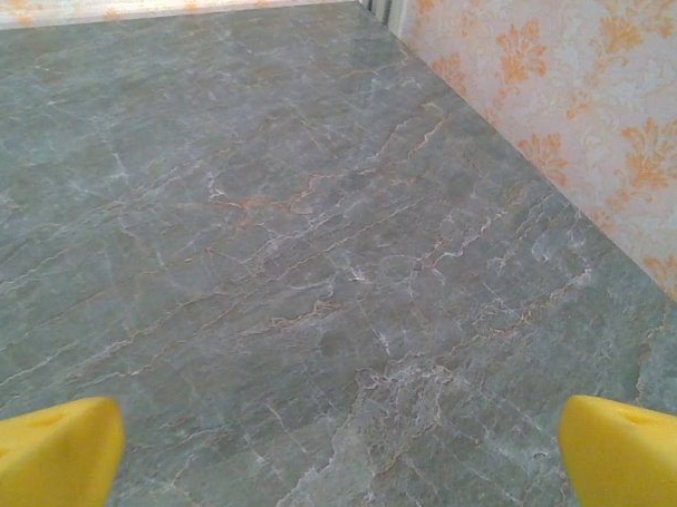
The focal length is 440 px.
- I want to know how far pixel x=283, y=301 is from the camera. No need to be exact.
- ~22 cm
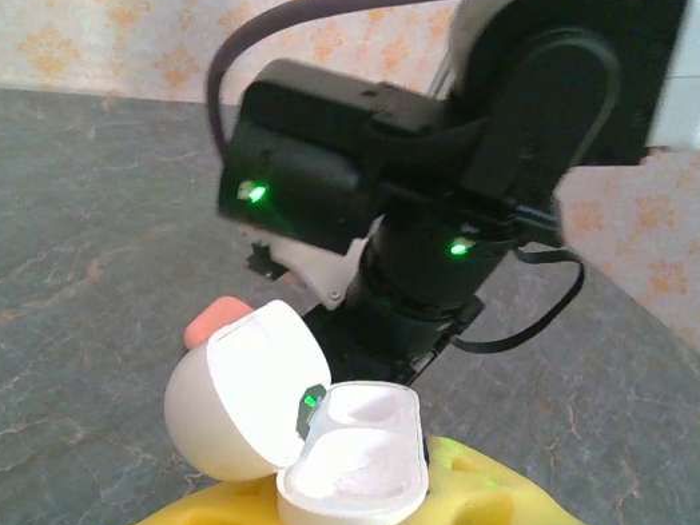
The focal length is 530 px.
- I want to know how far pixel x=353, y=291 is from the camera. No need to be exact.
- ~28 cm
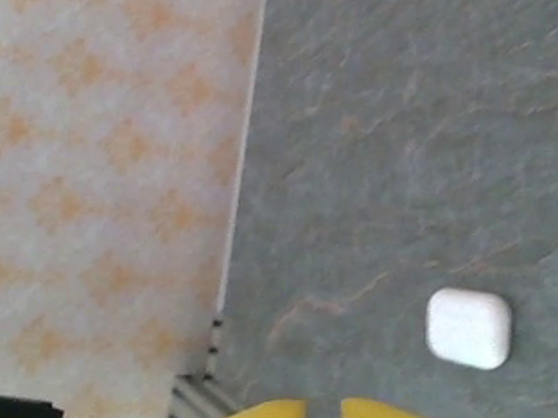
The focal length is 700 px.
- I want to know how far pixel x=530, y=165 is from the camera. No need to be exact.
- ~41 cm
